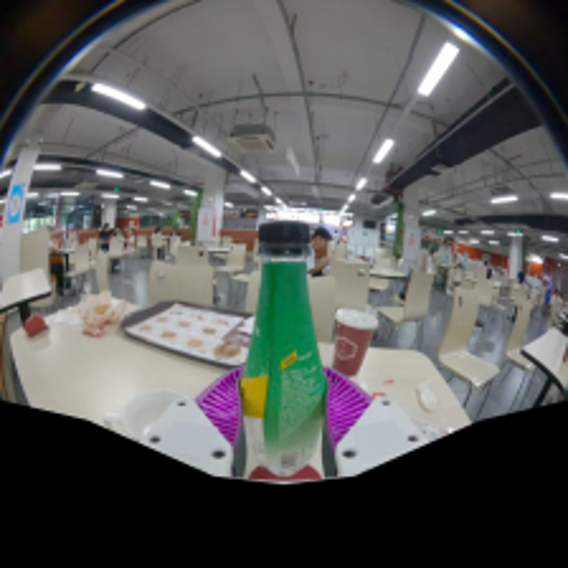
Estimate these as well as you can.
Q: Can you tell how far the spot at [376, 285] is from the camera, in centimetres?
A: Looking through the camera, the spot at [376, 285] is about 306.4 cm away.
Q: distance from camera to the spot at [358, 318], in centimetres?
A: From where the picture was taken, the spot at [358, 318] is about 43.8 cm away.
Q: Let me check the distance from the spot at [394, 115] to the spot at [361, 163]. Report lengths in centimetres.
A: The direct distance between the spot at [394, 115] and the spot at [361, 163] works out to 269.1 cm.
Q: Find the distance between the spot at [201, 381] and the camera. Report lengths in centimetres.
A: Relative to the camera, the spot at [201, 381] sits at a depth of 36.3 cm.
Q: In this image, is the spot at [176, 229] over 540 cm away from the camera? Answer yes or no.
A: yes
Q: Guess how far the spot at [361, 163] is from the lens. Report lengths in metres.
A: The spot at [361, 163] sits 5.309 m from the camera.
